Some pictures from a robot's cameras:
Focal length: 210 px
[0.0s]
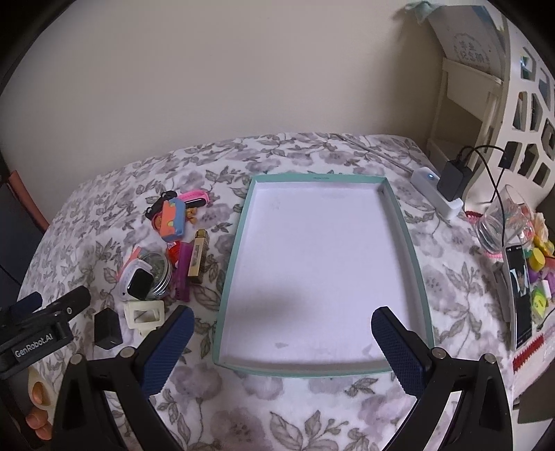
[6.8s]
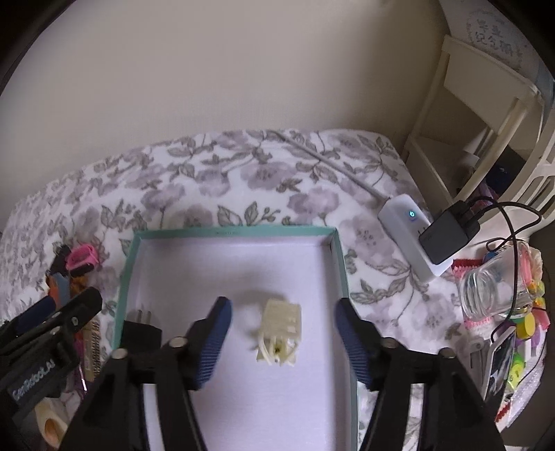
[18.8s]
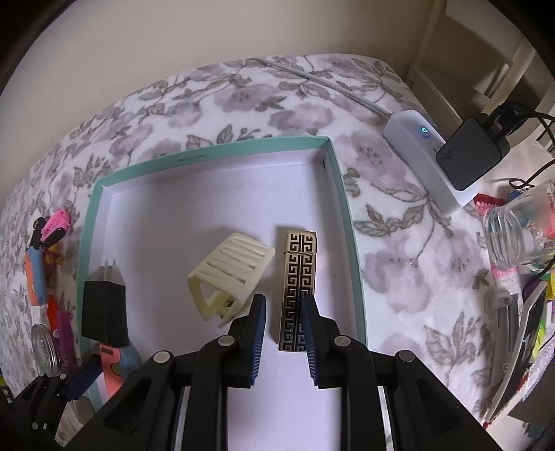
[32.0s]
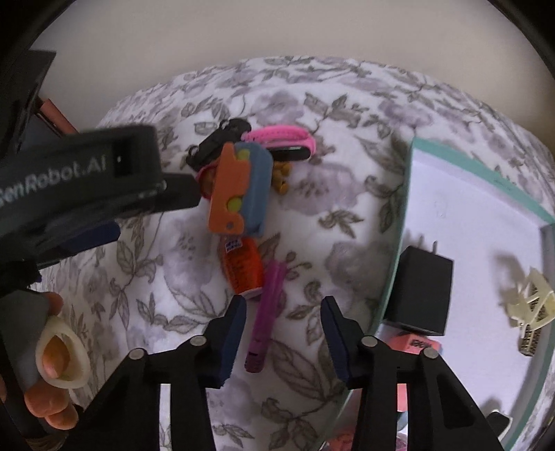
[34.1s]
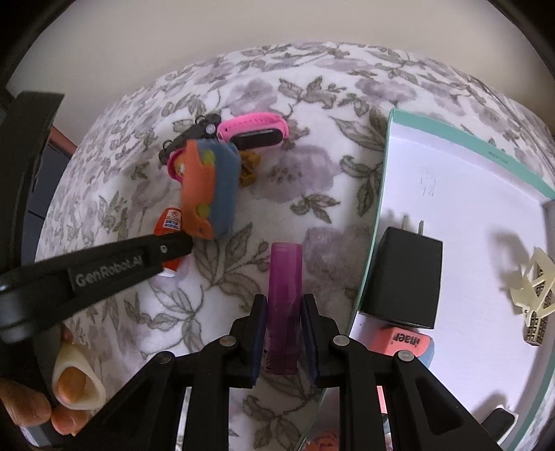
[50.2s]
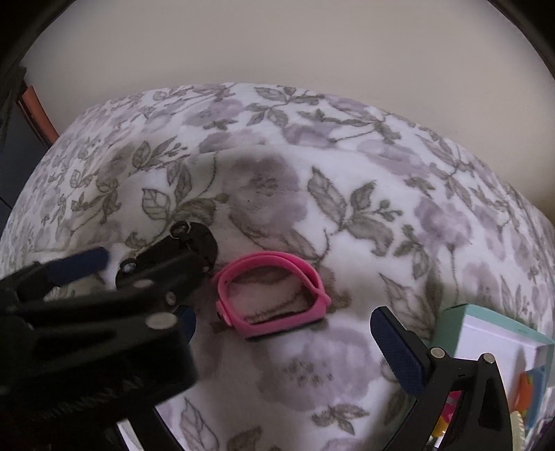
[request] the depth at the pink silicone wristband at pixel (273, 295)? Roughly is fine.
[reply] 5 in
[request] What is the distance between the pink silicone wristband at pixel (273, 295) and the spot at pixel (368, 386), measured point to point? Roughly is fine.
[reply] 3 in
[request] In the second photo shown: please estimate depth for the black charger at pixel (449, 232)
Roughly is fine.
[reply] 6 in
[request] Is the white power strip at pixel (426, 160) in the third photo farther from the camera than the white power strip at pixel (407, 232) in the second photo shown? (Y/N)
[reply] N
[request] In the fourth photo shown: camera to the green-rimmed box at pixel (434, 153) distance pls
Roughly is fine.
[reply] 6 in
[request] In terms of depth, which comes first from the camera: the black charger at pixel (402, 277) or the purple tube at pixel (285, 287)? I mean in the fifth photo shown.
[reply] the black charger
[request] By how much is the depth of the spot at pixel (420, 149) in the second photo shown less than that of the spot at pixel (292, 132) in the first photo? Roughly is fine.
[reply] 6 in
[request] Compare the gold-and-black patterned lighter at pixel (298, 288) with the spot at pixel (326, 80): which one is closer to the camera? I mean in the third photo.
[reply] the gold-and-black patterned lighter at pixel (298, 288)
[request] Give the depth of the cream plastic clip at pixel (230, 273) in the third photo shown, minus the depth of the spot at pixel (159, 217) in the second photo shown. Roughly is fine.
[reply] -5 in
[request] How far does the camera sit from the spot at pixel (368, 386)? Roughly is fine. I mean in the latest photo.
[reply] 4 in
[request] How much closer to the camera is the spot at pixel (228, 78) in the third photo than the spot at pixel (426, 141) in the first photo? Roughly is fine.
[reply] 10 in
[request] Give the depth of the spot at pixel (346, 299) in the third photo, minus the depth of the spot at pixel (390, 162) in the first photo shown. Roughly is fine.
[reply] -10 in
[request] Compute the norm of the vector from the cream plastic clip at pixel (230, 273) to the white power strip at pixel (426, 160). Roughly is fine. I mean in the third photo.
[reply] 8 in
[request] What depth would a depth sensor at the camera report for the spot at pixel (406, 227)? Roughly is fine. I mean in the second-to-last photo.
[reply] 5 in
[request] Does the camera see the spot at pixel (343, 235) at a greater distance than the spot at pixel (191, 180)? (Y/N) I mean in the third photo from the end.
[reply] Y
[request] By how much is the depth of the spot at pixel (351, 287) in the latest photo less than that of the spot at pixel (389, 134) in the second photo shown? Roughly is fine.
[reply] 10 in
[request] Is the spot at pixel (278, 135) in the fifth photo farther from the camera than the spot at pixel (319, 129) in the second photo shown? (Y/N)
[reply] N
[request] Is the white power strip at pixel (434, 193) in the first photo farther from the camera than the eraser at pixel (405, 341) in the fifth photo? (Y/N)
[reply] Y
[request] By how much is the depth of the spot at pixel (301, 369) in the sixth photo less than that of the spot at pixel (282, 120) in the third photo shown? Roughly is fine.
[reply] 3 in
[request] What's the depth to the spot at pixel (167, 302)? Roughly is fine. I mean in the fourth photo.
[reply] 7 in
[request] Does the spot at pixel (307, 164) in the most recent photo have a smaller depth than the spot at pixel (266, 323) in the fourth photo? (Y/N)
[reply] N
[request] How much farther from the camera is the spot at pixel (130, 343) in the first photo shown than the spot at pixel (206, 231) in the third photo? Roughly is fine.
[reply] 2 in
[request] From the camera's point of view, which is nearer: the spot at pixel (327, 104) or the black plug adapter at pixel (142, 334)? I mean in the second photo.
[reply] the black plug adapter at pixel (142, 334)
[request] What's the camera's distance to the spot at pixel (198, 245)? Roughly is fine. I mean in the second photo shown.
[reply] 9 in
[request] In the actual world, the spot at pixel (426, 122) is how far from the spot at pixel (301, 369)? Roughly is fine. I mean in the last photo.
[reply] 12 in
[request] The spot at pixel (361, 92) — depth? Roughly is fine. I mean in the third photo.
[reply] 8 in
